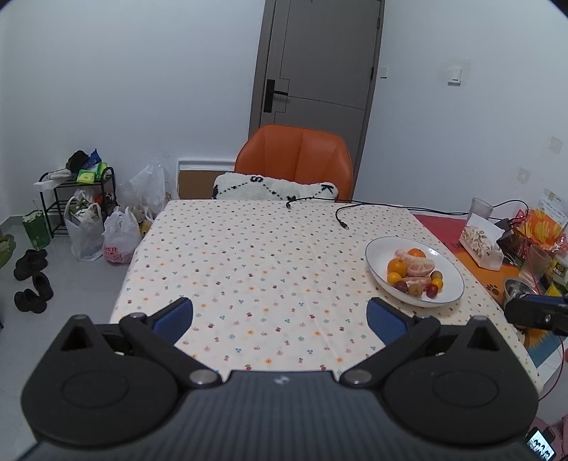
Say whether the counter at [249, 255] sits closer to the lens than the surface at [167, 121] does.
yes
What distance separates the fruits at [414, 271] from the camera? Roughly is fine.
18 in
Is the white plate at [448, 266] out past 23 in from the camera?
no
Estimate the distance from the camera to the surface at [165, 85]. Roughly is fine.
57 in
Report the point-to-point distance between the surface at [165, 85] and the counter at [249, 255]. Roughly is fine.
63 in
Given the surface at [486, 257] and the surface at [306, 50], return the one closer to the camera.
the surface at [486, 257]
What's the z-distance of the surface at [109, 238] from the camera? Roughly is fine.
52 in
